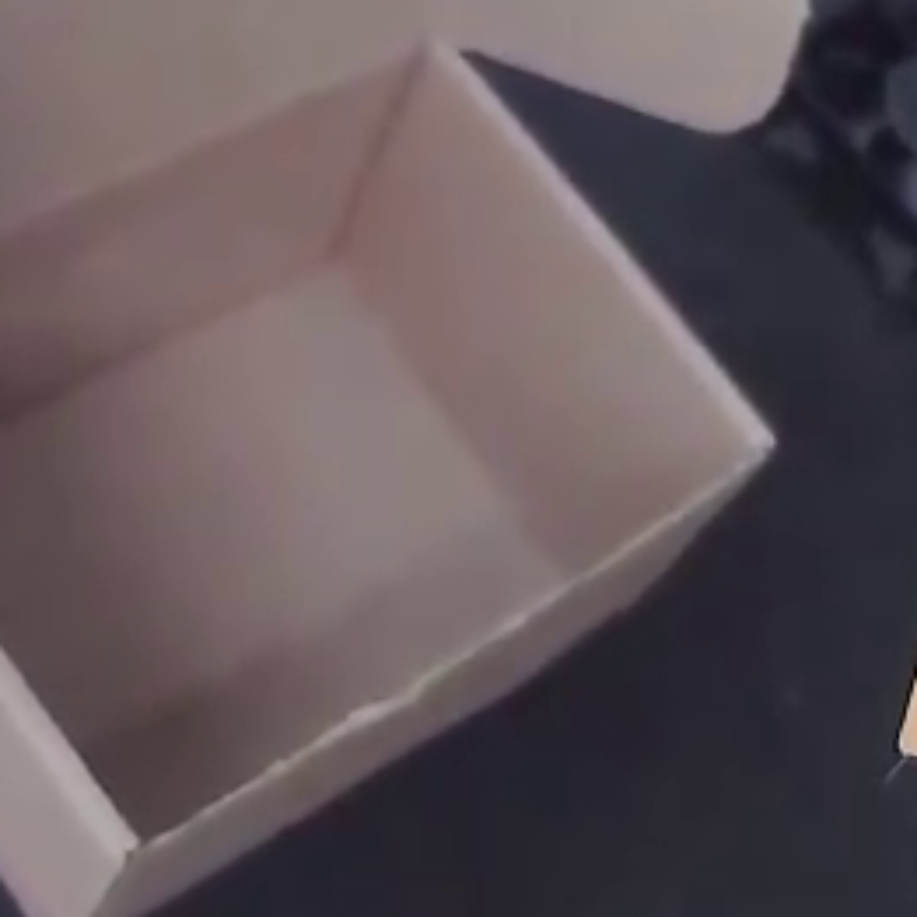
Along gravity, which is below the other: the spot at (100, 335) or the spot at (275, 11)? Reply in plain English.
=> It's the spot at (100, 335).
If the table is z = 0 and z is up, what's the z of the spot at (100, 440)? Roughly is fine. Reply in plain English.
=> Its height is 0.00 metres.
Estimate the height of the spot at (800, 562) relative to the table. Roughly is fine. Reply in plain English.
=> It's 0.00 metres up.
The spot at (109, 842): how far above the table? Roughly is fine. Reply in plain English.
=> Its height is 0.09 metres.
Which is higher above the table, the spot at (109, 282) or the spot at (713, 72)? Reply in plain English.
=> The spot at (713, 72) is higher.
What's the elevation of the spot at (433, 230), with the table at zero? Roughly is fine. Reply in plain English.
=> It's 0.05 metres up.
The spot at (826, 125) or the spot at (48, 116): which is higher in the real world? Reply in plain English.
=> It's the spot at (48, 116).
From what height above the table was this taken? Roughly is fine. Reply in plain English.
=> It's 0.42 metres up.
